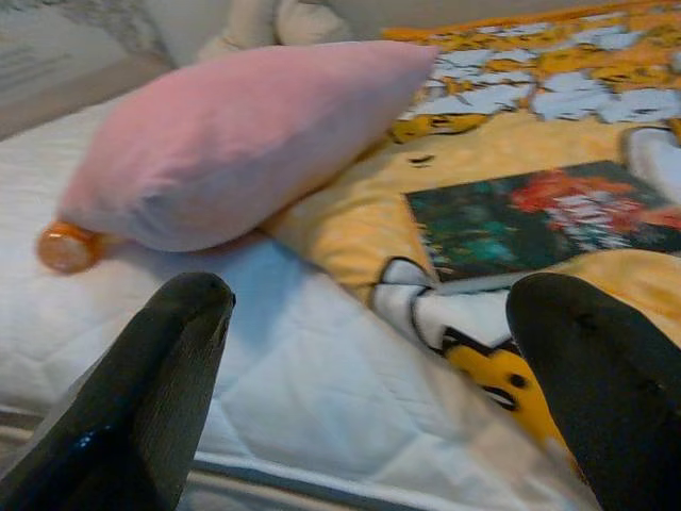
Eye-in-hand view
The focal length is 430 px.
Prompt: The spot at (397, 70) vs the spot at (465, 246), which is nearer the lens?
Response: the spot at (465, 246)

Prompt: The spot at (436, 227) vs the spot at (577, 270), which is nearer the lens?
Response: the spot at (577, 270)

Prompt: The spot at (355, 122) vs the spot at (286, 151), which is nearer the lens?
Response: the spot at (286, 151)

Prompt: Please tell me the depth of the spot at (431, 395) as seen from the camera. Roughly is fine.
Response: ~285 mm

